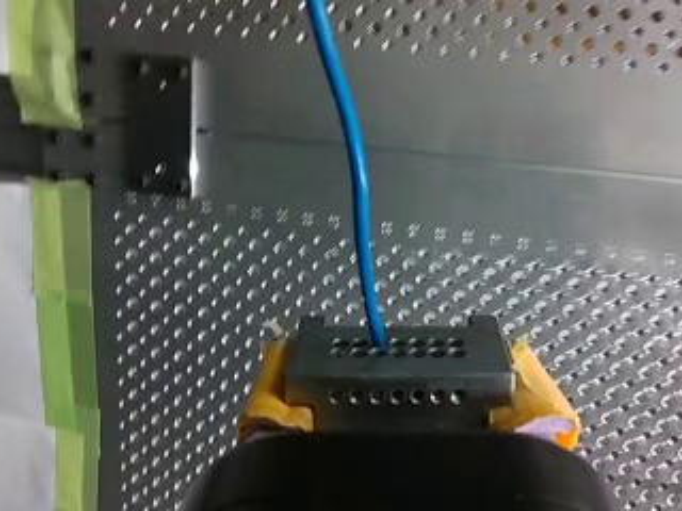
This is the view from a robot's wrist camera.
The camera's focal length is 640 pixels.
farther one between the surface at [15, 233] and the surface at [290, 33]: the surface at [15, 233]
closest to lens, the surface at [107, 173] or the surface at [508, 150]: the surface at [508, 150]
the surface at [271, 307] depth (from camera): 50.7 cm
distance from the surface at [15, 233] to the surface at [271, 307]: 21.8 cm
d(the surface at [472, 222], the surface at [290, 33]): 18.3 cm
the surface at [30, 399] observed depth: 57.7 cm
camera depth of the surface at [472, 222]: 45.7 cm
